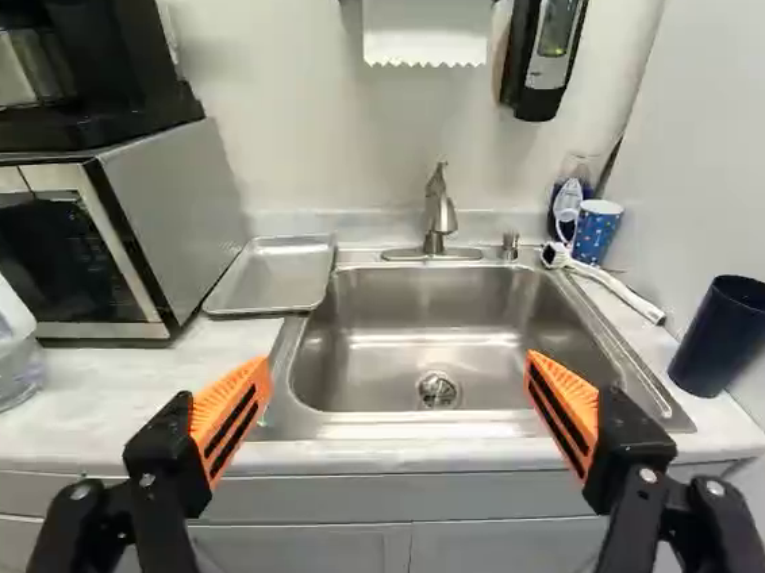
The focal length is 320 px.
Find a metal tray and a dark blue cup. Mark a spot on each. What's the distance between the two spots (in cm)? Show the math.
Metal tray: at (275, 277), depth: about 76.7 cm
Dark blue cup: at (730, 337), depth: about 41.2 cm
Difference in the image plane: about 72.6 cm
Depth difference = 76.7 - 41.2 = 35.5 cm
Distance = sqrt(difference in the image plane^2 + depth difference^2) = sqrt(72.6^2 + 35.5^2) = 80.8 cm
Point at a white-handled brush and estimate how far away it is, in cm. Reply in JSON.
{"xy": [612, 287], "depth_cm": 68.5}
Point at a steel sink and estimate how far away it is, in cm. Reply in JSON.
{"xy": [356, 377], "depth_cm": 77.3}
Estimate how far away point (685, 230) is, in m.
0.558
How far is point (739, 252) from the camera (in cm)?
46.3
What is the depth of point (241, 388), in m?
0.149
